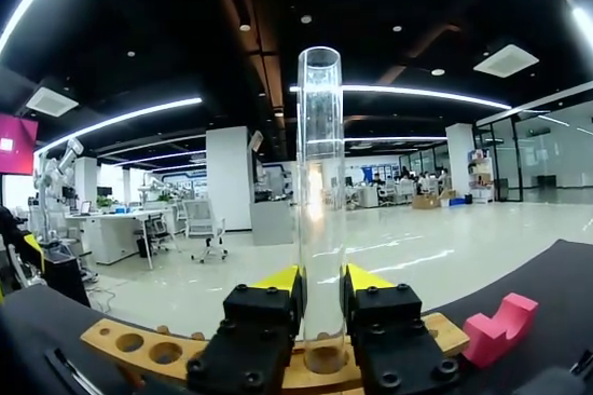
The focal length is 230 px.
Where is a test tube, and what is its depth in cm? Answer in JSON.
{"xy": [319, 92], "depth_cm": 9.9}
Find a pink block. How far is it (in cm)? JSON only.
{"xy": [495, 335], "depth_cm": 11.7}
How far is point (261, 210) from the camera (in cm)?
367.1
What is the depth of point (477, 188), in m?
5.072
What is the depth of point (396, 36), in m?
2.672
